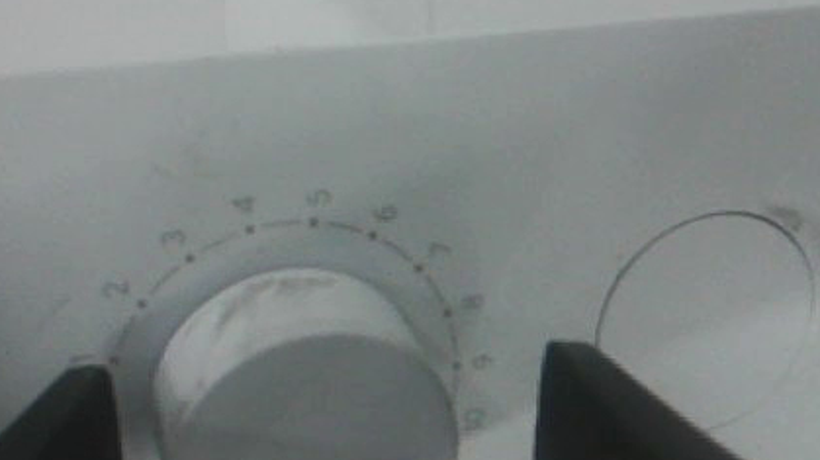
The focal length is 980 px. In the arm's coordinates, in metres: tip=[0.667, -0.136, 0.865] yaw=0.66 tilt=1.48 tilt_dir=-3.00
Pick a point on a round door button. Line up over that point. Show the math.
Round door button: pixel (703, 318)
Spot straight below the gripper: (305, 426)
Offset right in the image ≈ -0.011 m, after correcting for the viewing angle (in raw pixels, the point is right of the landing spot)
Offset up in the image ≈ 0.014 m
Image right, in the arm's axes = (cos(yaw), sin(yaw)) = (cos(0.66), sin(0.66)) = (0.790, 0.613)
Image up, in the arm's axes = (-sin(yaw), cos(yaw)) = (-0.613, 0.790)
Move = offset right × image right + offset up × image up = -0.011 × (0.790, 0.613) + 0.014 × (-0.613, 0.790) = (-0.017, 0.004) m
Goal = tip + move = (0.667, -0.136) + (-0.017, 0.004) = (0.650, -0.132) m
Length of the move = √((-0.017)² + 0.004²) = 0.017 m
Lined up before the move (within 0.02 m)? 0.017 < 0.02, so yes
